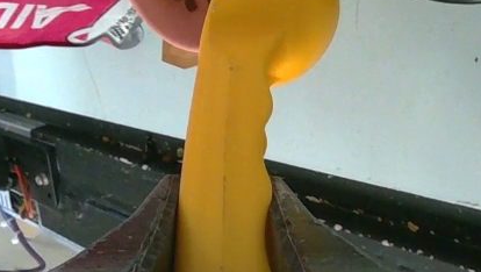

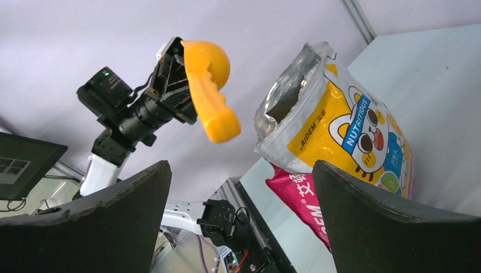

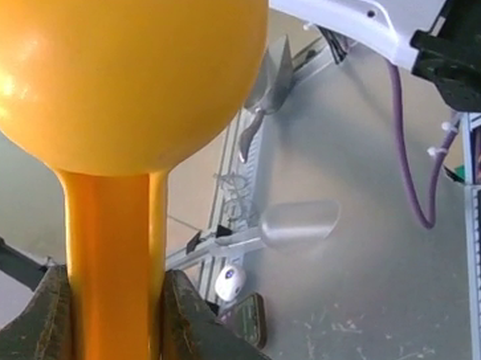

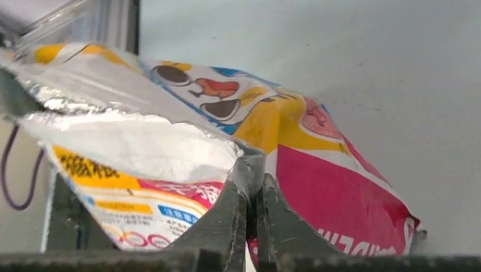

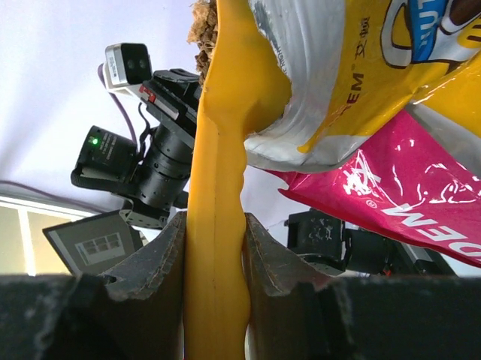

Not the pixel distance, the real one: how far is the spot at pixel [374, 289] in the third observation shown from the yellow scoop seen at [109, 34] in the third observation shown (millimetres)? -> roughly 545 mm
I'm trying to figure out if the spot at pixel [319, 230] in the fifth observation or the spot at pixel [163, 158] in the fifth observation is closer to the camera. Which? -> the spot at pixel [163, 158] in the fifth observation
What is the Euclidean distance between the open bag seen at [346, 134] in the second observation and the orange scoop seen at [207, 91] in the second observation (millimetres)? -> roughly 196 mm
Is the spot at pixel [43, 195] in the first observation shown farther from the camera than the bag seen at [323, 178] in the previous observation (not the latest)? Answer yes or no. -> yes
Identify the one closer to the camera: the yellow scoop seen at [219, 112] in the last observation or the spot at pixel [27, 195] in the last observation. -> the yellow scoop seen at [219, 112] in the last observation
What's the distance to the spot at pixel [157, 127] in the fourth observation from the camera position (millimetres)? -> roughly 151 mm
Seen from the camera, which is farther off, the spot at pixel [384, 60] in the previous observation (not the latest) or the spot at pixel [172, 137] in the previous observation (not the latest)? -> the spot at pixel [384, 60] in the previous observation (not the latest)
